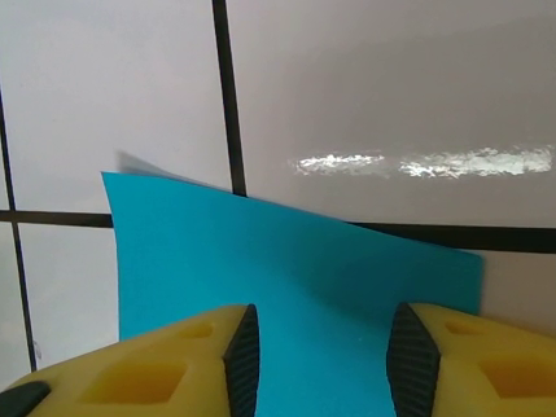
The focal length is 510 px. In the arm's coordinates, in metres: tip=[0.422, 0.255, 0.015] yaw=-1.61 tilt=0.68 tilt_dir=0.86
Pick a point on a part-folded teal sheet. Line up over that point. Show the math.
Part-folded teal sheet: pixel (325, 280)
Spot straight below the gripper: (348, 317)
Offset right in the picture ≈ -0.004 m
Offset up in the picture ≈ 0.007 m
Picture right, in the arm's axes = (cos(yaw), sin(yaw)) = (cos(-1.61), sin(-1.61)) = (-0.039, -0.999)
Picture up, in the arm's axes = (-sin(yaw), cos(yaw)) = (0.999, -0.039)
Move = offset right × picture right + offset up × picture up = -0.004 × (-0.039, -0.999) + 0.007 × (0.999, -0.039) = (0.007, 0.004) m
Target = tip + move = (0.422, 0.255) + (0.007, 0.004) = (0.429, 0.259) m
Distance to move = √(0.007² + 0.004²) = 0.008 m
Lined up to begin with (within 0.02 m)? 0.008 < 0.02, so yes
